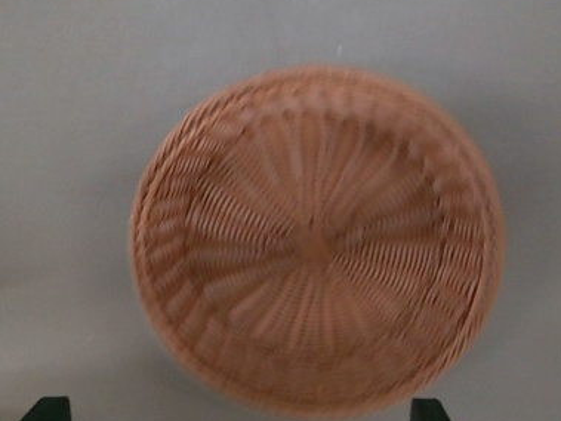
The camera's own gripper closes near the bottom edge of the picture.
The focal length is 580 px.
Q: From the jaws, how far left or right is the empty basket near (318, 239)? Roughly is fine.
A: Right 4 cm.
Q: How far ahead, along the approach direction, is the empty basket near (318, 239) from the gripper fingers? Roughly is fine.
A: 33 cm.
